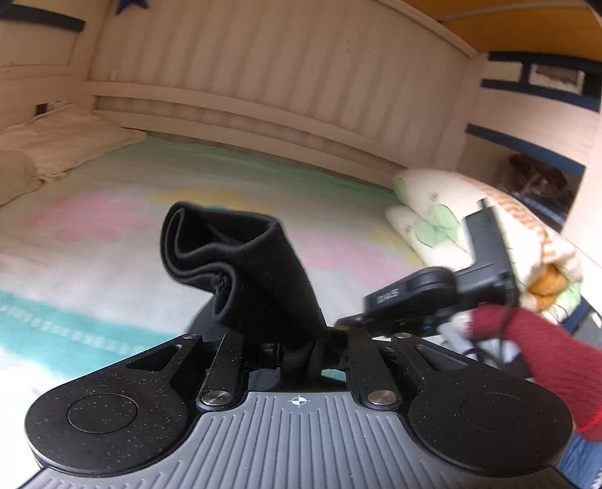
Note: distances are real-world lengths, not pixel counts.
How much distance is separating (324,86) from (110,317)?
130.9cm

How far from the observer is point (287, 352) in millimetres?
102

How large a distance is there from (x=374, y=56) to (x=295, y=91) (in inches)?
18.19

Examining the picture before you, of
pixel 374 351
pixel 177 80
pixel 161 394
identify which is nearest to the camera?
pixel 161 394

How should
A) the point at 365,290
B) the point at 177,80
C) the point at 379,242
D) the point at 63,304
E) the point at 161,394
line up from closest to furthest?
the point at 161,394 < the point at 63,304 < the point at 365,290 < the point at 379,242 < the point at 177,80

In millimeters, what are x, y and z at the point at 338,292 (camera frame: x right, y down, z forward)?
(72, 60, 545)

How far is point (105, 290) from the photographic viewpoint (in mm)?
352

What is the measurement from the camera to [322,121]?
125.3 cm

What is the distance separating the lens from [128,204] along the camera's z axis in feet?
1.918

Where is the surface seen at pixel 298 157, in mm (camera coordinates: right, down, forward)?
(-17, -507, 1291)

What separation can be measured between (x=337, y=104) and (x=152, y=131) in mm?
901

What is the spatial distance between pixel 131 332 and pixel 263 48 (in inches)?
50.66

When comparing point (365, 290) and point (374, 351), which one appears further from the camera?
point (365, 290)

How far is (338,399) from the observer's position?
0.064 m

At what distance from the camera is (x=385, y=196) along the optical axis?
136.5 cm

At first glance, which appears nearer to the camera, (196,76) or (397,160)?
(196,76)

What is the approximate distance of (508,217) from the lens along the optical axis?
53.6 centimetres

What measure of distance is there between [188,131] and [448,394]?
4.478ft

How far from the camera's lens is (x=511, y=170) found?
1.465 metres

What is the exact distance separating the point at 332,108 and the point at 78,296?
131.3 centimetres

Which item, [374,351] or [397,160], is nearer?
[374,351]

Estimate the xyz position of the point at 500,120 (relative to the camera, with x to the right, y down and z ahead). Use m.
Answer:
(0.994, -0.706, 1.005)

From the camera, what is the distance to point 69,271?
1.136 feet
